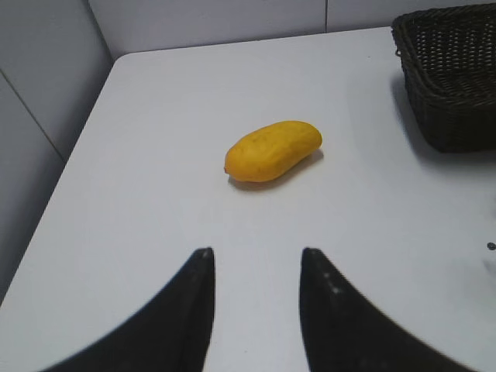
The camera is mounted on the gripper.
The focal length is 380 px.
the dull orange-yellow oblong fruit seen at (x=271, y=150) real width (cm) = 6.3
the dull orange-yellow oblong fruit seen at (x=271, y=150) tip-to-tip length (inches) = 5.0
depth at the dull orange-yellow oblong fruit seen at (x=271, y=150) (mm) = 451
